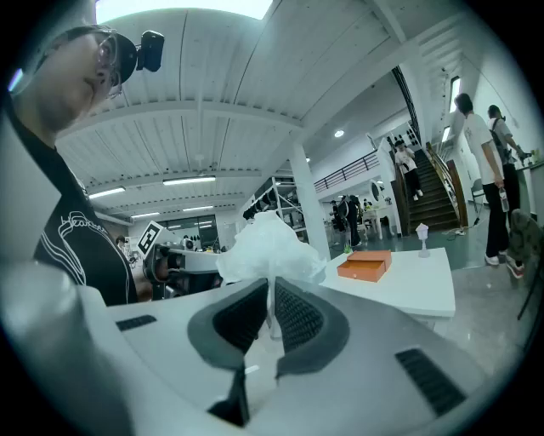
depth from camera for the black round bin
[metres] Can't see any black round bin.
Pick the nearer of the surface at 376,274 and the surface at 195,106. The surface at 376,274.
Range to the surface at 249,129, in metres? 1.97 m.
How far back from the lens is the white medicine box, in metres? White medicine box not found.
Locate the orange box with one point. 365,266
